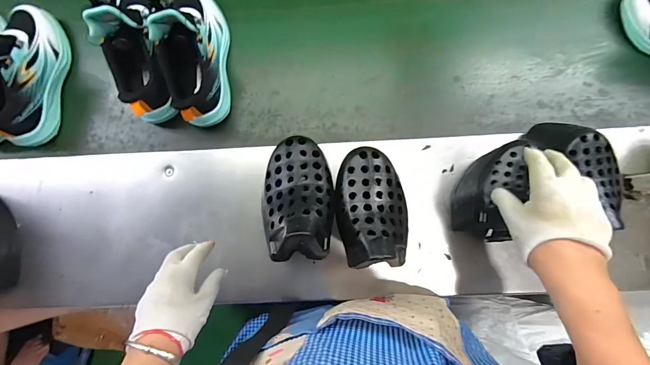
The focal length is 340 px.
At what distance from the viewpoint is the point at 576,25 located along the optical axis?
544mm

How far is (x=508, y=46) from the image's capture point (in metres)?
0.55

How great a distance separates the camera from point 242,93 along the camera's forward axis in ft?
1.86

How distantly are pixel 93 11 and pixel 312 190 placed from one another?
0.37 metres

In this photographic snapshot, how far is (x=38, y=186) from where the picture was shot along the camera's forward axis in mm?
547

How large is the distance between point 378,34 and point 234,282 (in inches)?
18.19

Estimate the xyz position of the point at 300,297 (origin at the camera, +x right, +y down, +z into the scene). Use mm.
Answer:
(-39, 183, 548)

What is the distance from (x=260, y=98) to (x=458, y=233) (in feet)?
1.23

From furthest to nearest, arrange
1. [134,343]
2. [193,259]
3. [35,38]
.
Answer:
[35,38] → [193,259] → [134,343]

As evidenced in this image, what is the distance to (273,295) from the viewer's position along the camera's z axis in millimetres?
546

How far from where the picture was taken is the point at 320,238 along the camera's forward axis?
1.104 ft

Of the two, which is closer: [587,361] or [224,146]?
[587,361]

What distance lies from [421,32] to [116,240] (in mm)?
592

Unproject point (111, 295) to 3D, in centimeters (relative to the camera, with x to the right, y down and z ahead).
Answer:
(-33.1, 17.6, 53.1)

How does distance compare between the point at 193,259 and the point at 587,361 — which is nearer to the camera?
the point at 587,361

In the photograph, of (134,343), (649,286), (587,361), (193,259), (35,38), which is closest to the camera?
(587,361)

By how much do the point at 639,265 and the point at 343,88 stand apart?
1.651ft

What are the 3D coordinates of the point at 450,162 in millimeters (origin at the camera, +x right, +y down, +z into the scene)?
(191, -30, 524)

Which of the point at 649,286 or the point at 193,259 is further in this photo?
the point at 649,286

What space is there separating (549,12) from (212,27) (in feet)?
1.76

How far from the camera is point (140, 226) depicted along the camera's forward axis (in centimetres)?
53.5

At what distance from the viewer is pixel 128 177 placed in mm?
539

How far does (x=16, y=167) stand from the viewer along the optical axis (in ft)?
1.80
